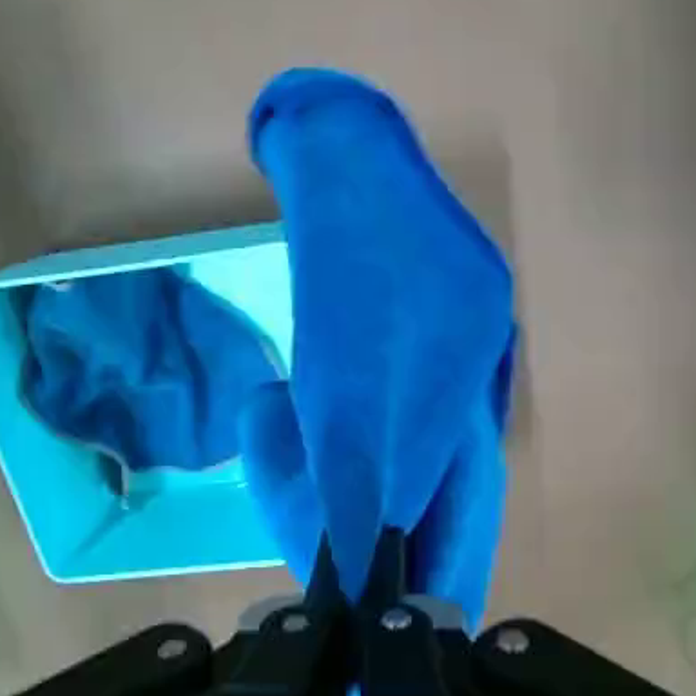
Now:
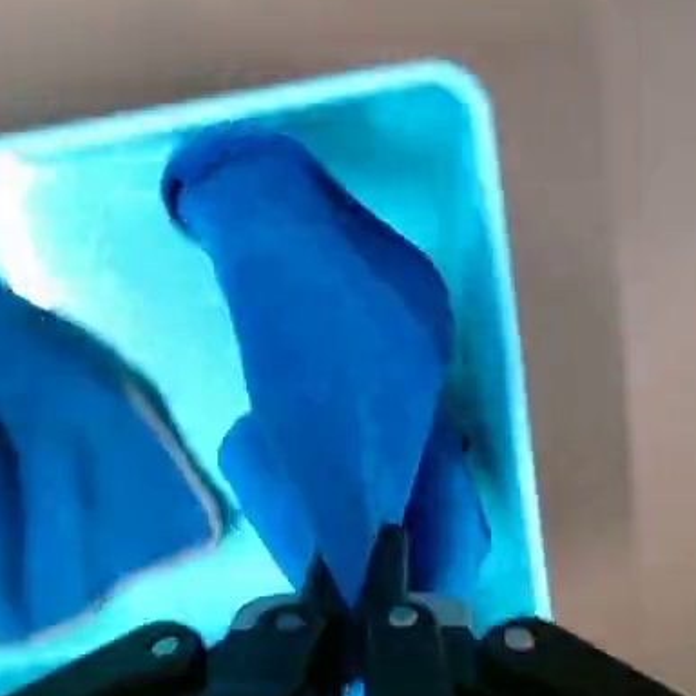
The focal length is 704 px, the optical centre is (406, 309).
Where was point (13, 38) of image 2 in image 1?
[218, 172]
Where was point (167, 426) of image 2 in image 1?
[281, 367]
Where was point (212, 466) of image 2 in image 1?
hidden
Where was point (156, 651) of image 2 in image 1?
on the gripper
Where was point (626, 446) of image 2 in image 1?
[529, 395]
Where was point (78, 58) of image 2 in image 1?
[248, 182]
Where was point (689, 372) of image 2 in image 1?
[565, 357]
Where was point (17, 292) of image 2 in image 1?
[211, 293]
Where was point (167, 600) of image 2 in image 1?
hidden
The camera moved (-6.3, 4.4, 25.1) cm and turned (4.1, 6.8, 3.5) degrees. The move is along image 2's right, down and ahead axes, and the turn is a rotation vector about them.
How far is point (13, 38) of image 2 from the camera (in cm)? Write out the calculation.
Match in image 1: (218, 172)
Lens distortion: small
With the camera's turn undone = (218, 172) rotated by (-4.1, -6.8, -3.5) degrees = (121, 234)
Disparity in y = 234 − 38 = 196 px
Pixels from centre = 234 − 309 = -75 px
Depth = (focal length × move down − pixels from centre × move ahead) ÷ disparity = (704 × 4.4 − (-75) × 25.1) ÷ 196 = (3097.6 − (-1882.5)) ÷ 196 = 4980.1 ÷ 196 = 25.4 cm
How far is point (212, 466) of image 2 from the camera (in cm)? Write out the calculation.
Match in image 1: hidden, so can't triangulate
Estimated depth ≈ 30.1 cm
